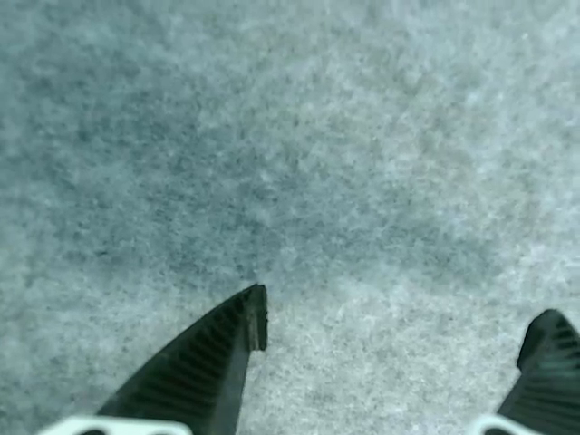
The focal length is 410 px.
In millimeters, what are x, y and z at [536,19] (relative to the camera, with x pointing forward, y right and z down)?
(111, 64, -54)

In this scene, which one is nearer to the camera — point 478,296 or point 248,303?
point 248,303

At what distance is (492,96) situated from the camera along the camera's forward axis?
113mm

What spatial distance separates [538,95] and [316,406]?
11.5 cm

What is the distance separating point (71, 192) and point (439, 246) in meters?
0.107

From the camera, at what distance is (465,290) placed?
0.415 feet

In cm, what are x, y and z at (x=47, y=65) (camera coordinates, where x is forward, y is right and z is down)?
(10.7, -6.6, -4.0)

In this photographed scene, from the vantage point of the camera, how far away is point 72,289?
121 millimetres

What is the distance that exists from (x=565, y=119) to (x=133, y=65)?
120 mm

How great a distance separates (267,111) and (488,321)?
0.094 m

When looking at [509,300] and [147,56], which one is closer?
[147,56]

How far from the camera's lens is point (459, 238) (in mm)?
122

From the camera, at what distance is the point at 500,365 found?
133 mm

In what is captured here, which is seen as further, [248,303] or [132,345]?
[132,345]

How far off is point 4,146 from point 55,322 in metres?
0.053

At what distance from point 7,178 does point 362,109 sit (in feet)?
0.328

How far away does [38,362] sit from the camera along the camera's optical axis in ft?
0.413

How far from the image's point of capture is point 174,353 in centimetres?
8.8

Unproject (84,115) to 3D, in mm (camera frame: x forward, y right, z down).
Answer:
(110, -58, -28)

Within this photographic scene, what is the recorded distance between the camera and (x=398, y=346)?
0.425ft

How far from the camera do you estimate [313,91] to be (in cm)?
11.1
